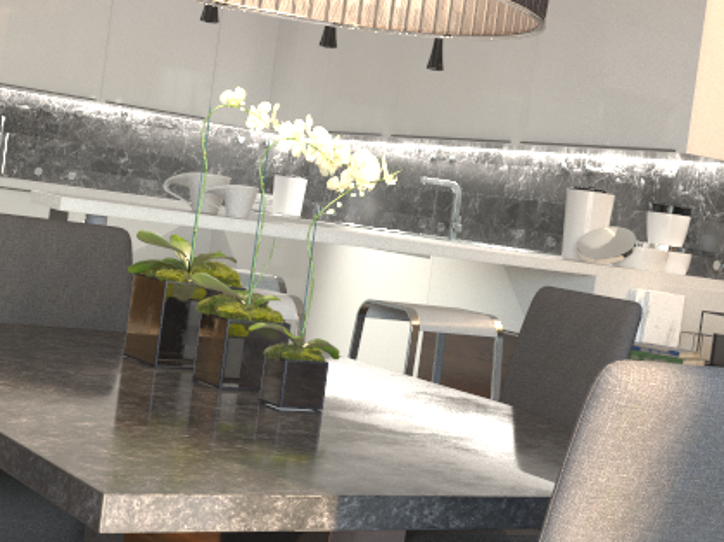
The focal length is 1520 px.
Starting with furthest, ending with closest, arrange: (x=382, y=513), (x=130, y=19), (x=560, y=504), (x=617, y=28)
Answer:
1. (x=130, y=19)
2. (x=617, y=28)
3. (x=382, y=513)
4. (x=560, y=504)

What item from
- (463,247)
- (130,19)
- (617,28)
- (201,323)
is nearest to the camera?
(201,323)

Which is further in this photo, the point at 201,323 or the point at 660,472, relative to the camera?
the point at 201,323

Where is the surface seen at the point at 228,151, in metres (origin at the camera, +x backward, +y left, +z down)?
(-9.18, 0.76, -0.70)

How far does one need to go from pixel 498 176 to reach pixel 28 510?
4.70m

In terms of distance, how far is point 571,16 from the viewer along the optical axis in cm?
644

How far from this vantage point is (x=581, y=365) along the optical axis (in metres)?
3.19

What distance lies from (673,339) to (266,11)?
3.12m

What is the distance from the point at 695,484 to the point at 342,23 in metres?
1.58

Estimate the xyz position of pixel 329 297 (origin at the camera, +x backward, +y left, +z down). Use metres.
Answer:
(-7.31, 0.15, 0.13)

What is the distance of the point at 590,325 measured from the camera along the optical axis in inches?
126

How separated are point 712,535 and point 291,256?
620 centimetres

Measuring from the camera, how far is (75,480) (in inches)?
64.2

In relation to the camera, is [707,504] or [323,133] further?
[323,133]

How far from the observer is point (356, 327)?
4993mm

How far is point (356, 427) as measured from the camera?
7.35 feet

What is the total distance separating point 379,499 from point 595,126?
4.68m

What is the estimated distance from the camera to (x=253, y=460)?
185cm

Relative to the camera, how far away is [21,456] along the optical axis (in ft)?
5.84

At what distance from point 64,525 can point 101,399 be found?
837 mm

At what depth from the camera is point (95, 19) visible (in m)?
8.38

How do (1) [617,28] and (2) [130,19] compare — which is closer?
(1) [617,28]

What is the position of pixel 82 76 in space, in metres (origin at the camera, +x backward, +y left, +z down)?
(-8.38, 1.45, -1.03)
